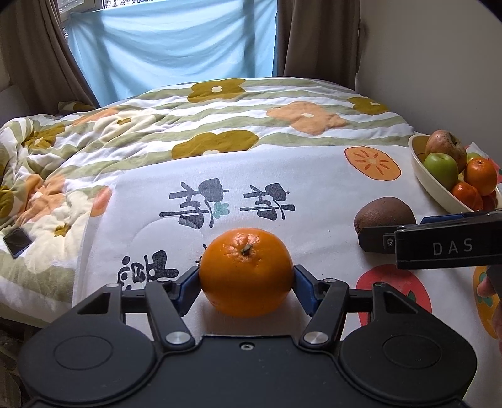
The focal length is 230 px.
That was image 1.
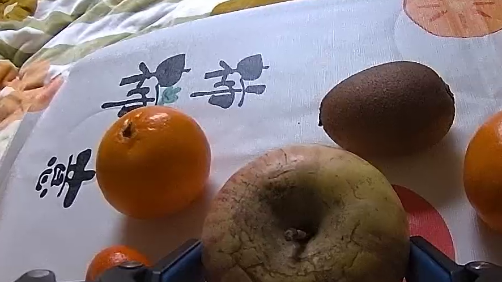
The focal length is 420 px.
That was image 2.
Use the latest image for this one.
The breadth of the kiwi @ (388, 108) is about 47 millimetres.
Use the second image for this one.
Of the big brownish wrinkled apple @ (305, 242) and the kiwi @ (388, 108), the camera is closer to the big brownish wrinkled apple.
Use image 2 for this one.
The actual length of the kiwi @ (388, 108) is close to 67 millimetres.
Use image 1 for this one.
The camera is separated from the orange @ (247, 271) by 122 millimetres.
